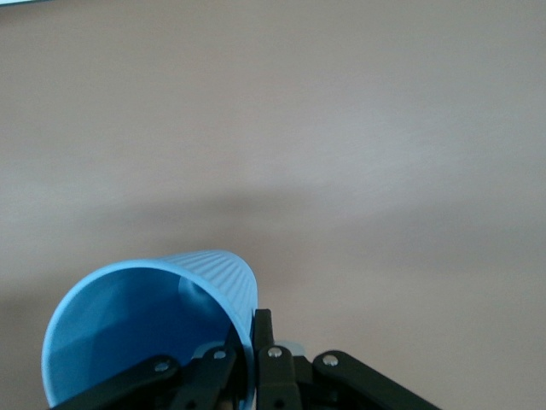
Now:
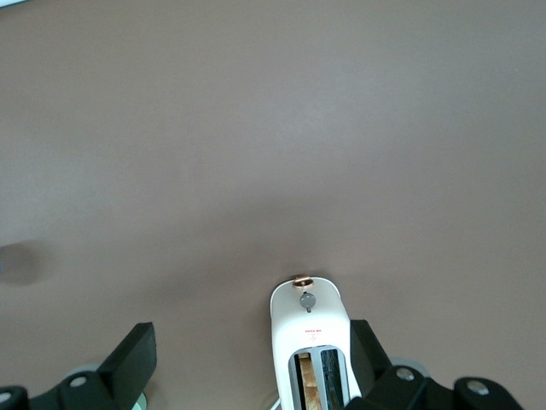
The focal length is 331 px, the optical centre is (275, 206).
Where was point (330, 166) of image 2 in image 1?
[491, 307]
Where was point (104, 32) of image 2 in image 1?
[179, 56]
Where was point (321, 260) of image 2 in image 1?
out of view
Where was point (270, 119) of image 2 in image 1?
[411, 221]
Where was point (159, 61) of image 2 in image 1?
[255, 108]
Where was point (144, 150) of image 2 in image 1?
[206, 237]
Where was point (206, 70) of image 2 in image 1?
[323, 133]
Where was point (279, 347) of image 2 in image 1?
out of view
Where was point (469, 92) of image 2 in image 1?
out of view
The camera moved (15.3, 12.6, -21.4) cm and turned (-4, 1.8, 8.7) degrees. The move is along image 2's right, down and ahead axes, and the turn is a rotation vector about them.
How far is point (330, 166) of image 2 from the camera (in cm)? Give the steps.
Same point in image 1: (491, 307)
Lens distortion: small
With the camera's turn undone = (491, 307) rotated by (4, -1.8, -8.7) degrees = (484, 249)
Parallax in x = 484 - 330 = 154 px
Pixels from centre = 484 - 275 = 209 px
Depth = (focal length * move right - pixels from centre * move ahead) / parallax = (331 * 15.3 - 209 * (-21.4)) / 154 = (5064.3 - (-4472.6)) / 154 = 9536.9 / 154 = 61.9 cm
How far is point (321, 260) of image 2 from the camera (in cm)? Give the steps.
Same point in image 1: out of view, so can't triangulate
Depth ≈ 64.0 cm
